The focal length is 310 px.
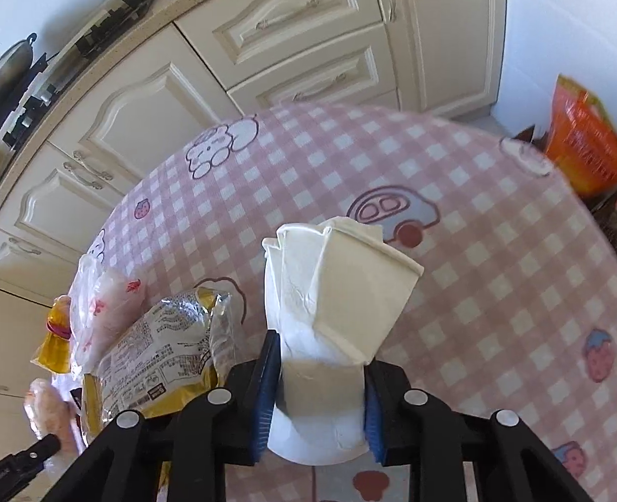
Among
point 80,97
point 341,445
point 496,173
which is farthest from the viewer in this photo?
point 80,97

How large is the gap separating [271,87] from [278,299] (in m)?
0.67

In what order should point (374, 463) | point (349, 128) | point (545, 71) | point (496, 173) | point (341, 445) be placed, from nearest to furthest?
point (341, 445)
point (374, 463)
point (496, 173)
point (349, 128)
point (545, 71)

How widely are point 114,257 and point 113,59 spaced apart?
0.46 meters

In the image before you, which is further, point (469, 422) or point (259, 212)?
point (259, 212)

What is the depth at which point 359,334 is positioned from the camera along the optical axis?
0.11 meters

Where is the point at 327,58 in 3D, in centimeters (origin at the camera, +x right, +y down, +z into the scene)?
(4.1, -45.0, 61.3)

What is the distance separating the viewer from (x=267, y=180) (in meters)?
0.23

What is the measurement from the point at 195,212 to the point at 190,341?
135mm

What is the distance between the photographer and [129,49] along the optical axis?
0.43m

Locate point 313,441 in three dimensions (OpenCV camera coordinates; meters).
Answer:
(0.002, 0.073, 0.102)

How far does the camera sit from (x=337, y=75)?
0.67 m

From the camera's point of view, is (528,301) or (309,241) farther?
(528,301)

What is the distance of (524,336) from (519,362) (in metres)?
0.01

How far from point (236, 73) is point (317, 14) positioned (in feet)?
0.72

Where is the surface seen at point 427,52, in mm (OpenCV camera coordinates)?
(313, -534, 650)

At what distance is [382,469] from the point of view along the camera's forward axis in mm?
135

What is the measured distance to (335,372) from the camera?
10.4 centimetres

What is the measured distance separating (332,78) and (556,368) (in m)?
0.74

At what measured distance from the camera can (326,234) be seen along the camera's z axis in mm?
117

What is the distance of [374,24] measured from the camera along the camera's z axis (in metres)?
0.55

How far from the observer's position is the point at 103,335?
7.24 inches
